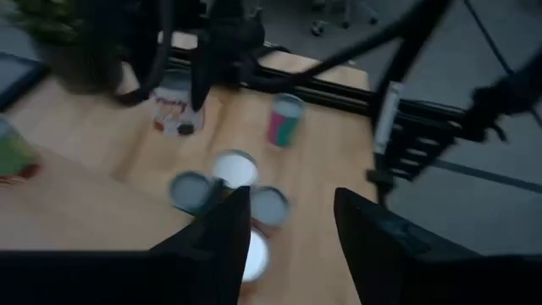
Along the camera's viewing axis, pixel (218, 125) is 0.577 meters out.
Ranking pixel (146, 80) and pixel (485, 26) by depth, the farther comes out as pixel (485, 26).
Pixel (428, 85) is at a depth of 2.384 meters.
In camera coordinates, pixel (373, 148) has a depth of 0.606 meters.
Pixel (459, 20) lies at roughly 3.384 meters from the camera.
The camera is separated from pixel (137, 164) by 0.488 meters.
In the real scene, pixel (459, 20) and pixel (218, 125) are separated by 4.056 meters, point to point.
